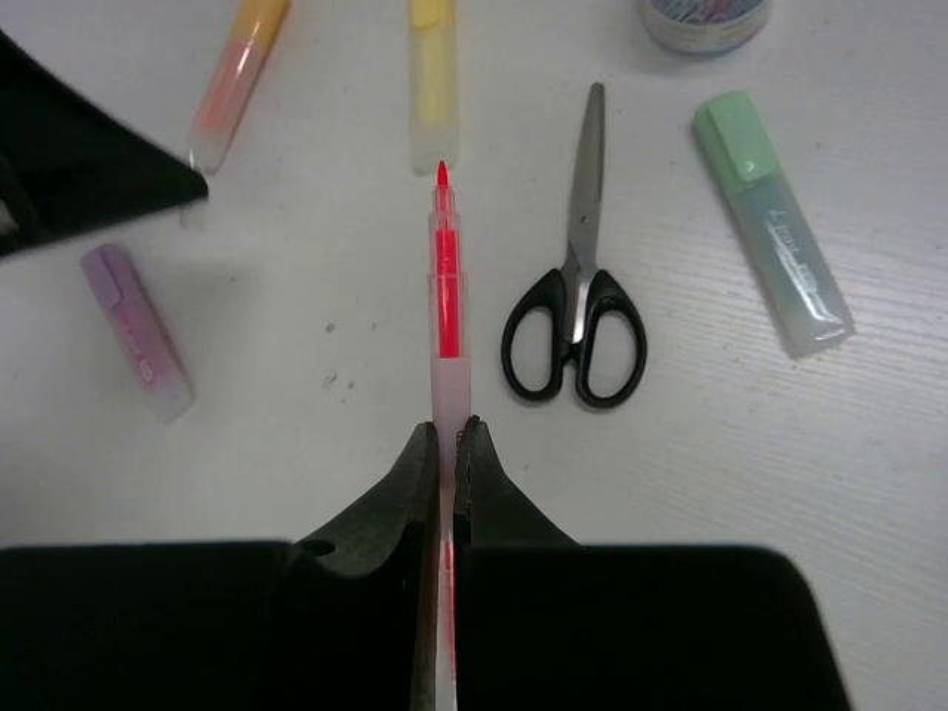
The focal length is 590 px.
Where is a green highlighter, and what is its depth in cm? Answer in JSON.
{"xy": [808, 307], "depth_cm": 23.0}
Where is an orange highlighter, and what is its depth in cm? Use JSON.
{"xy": [255, 30], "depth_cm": 33.1}
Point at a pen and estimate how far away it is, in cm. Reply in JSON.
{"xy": [449, 422], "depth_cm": 13.9}
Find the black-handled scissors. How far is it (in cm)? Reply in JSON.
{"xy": [578, 295], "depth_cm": 26.2}
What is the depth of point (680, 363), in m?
0.25
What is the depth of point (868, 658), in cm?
21.5
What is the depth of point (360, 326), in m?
0.30
